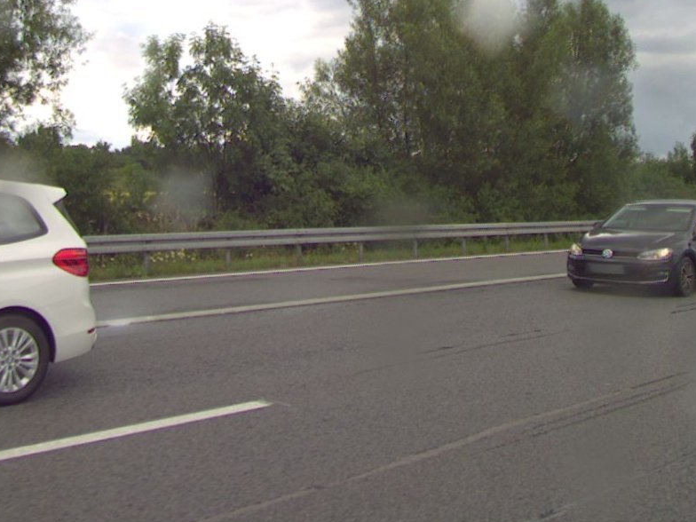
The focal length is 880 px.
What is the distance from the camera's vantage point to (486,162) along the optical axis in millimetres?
29662

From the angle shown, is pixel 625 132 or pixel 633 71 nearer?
pixel 633 71

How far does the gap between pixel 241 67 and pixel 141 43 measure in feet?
10.4

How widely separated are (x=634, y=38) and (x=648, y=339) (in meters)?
25.2

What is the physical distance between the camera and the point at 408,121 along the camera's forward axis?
95.2 feet

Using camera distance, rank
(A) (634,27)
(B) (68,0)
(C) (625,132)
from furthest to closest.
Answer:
(C) (625,132) > (A) (634,27) > (B) (68,0)

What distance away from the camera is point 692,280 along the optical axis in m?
14.3

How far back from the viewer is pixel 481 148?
92.4 feet

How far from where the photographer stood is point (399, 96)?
94.1 feet

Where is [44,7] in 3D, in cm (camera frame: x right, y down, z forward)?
(-596, -479, 1648)

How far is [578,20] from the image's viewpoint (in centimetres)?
3241

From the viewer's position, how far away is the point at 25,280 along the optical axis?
6042 millimetres

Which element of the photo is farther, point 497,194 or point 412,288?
point 497,194

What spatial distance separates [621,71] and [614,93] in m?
0.91

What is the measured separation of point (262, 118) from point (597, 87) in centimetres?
1496

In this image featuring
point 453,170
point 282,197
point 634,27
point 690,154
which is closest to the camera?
point 282,197

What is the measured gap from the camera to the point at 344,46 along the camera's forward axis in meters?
30.8

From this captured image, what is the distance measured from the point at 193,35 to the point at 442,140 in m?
8.81

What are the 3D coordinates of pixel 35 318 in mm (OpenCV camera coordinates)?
(-2279, 413, 6237)

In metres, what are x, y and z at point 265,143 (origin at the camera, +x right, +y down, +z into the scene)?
(-2.28, -3.14, 24.30)

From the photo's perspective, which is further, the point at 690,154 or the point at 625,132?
the point at 690,154

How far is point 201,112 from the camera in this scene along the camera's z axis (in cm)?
2253

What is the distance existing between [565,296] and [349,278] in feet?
12.3
